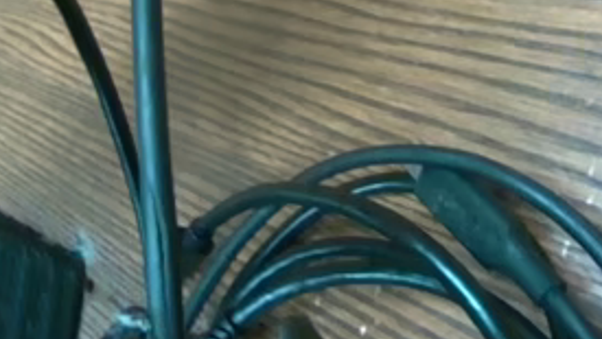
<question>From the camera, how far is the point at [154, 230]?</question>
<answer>Roughly 87 mm.</answer>
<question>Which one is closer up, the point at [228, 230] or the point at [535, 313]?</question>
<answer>The point at [535, 313], by the look of it.</answer>
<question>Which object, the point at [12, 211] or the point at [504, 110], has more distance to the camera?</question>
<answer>Probably the point at [12, 211].</answer>
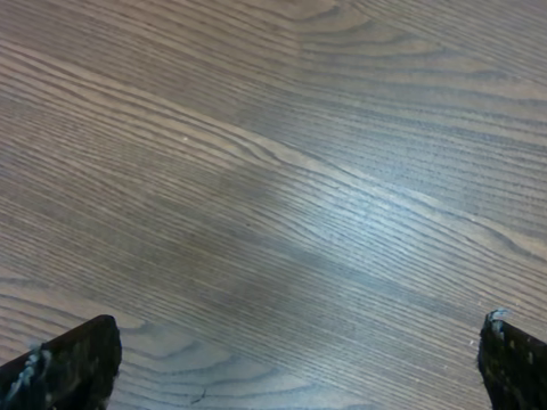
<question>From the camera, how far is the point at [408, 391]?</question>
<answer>Roughly 272 mm.</answer>
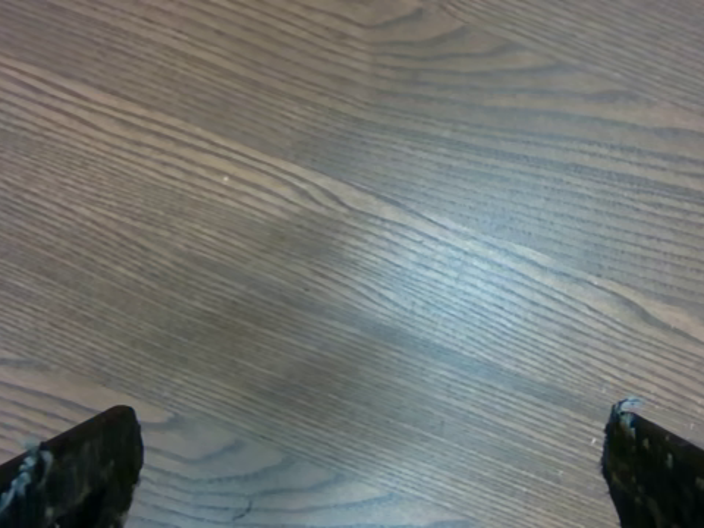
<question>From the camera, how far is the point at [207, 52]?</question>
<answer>Roughly 292 mm.</answer>
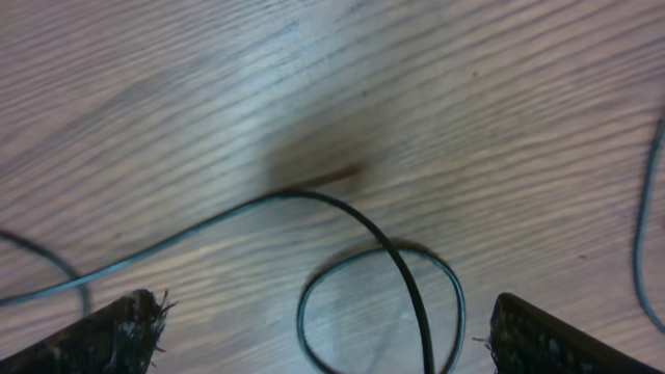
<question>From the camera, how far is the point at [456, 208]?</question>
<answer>Roughly 245 mm.</answer>
